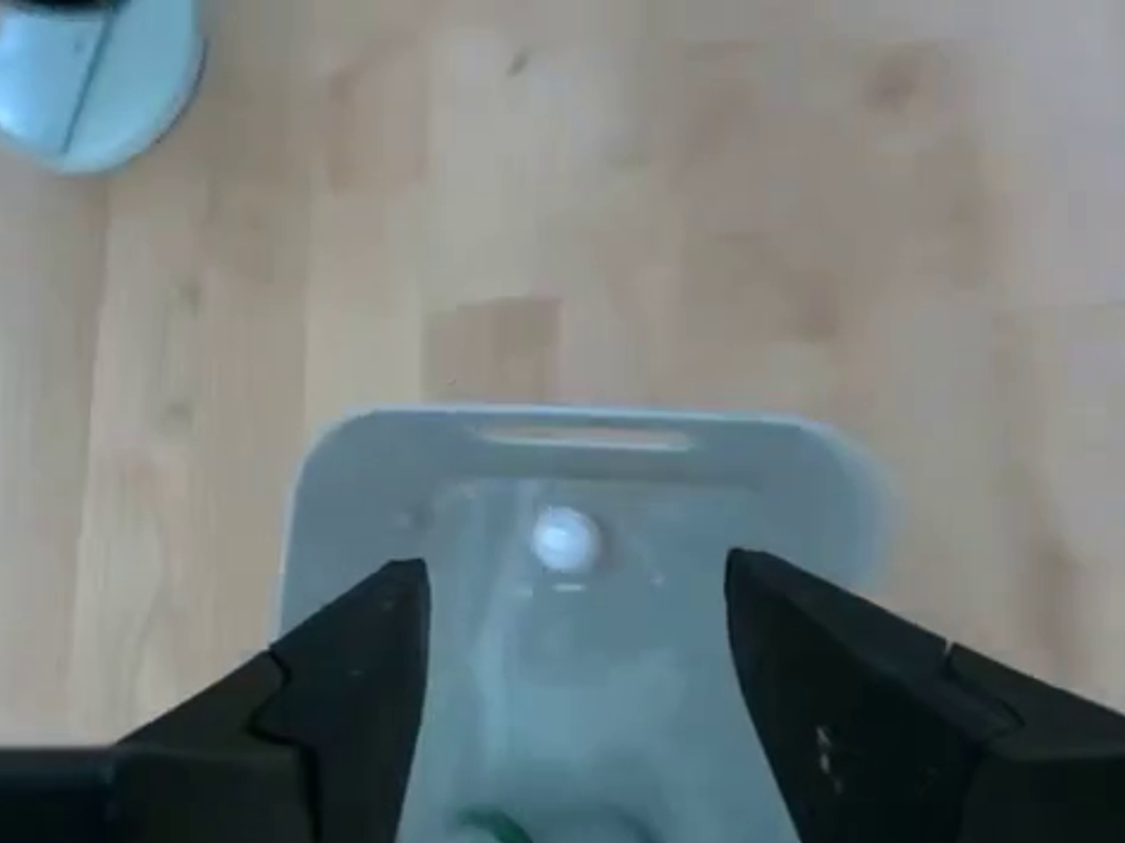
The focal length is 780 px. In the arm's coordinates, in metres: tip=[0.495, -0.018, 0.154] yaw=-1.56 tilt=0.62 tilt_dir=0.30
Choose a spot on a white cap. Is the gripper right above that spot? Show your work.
White cap: pixel (562, 540)
Where the gripper would land: (626, 602)
Error right in the image: about -0.017 m
Error up in the image: about 0.018 m
Image right, in the arm's axes = (cos(yaw), sin(yaw)) = (cos(-1.56), sin(-1.56)) = (0.011, -1.000)
Image up, in the arm's axes = (-sin(yaw), cos(yaw)) = (1.000, 0.011)
Move = error right * image right + error up * image up = -0.017 * (0.011, -1.000) + 0.018 * (1.000, 0.011) = (0.018, 0.017) m
New position = tip + move = (0.495, -0.018) + (0.018, 0.017) = (0.513, -0.001) m
Distance to move = sqrt(0.018^2 + 0.017^2) = 0.025 m
Lined up (within 0.02 m)? 0.025 >= 0.02, so no
